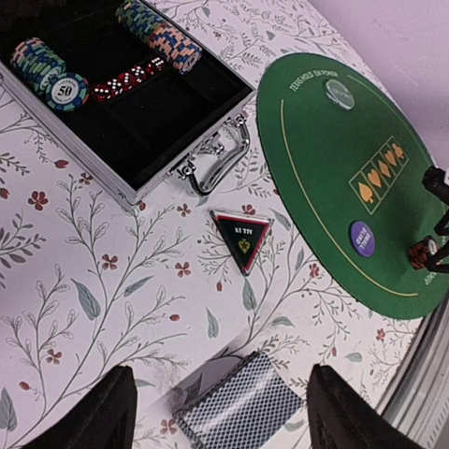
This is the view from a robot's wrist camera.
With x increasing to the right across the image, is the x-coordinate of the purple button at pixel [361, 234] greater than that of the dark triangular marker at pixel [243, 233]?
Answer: yes
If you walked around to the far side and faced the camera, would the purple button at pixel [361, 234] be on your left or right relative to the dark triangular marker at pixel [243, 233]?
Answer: left
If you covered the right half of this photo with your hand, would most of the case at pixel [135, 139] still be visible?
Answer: yes
